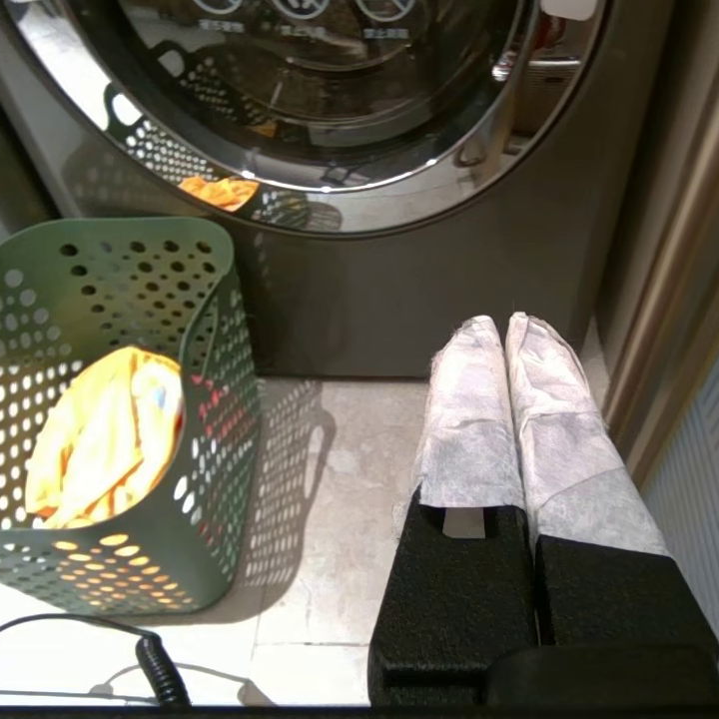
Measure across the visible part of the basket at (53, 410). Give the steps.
True size ~ 39.9 cm
Endpoints: (53, 222), (53, 604)
Apparent size = 604 - 222 = 382 px
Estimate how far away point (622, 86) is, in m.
0.611
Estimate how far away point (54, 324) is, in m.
0.755
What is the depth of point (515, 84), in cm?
59.5
